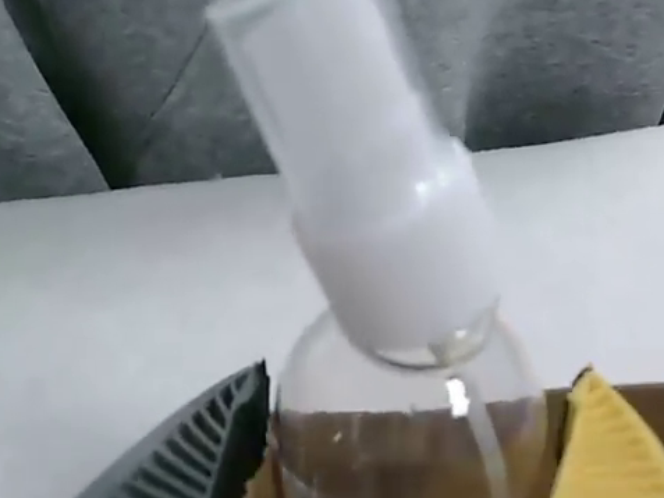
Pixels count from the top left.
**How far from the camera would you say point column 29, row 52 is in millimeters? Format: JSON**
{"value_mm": 316}

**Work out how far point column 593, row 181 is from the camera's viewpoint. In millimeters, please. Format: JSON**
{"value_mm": 347}

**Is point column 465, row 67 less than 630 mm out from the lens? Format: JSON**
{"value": true}

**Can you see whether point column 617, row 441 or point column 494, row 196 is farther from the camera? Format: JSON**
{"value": "point column 494, row 196"}

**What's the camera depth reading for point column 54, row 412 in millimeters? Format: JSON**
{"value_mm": 246}

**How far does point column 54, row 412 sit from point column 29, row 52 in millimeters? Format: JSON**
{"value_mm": 182}

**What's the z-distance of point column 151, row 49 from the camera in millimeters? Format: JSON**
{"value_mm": 308}

